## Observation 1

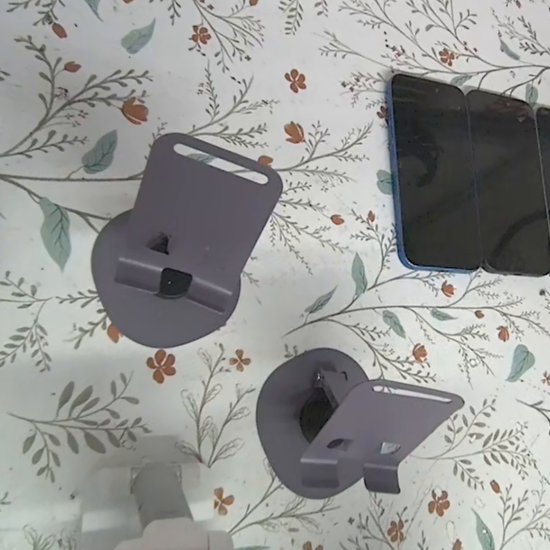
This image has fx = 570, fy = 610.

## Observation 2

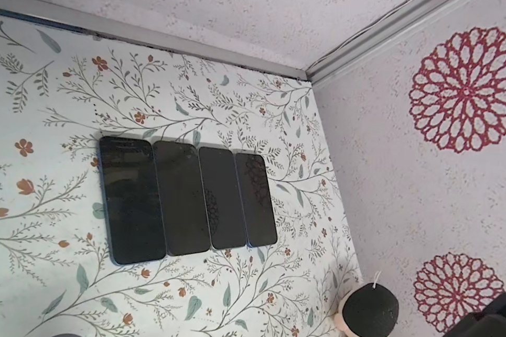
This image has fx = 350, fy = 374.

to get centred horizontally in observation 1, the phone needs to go left.
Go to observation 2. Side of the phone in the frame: left.
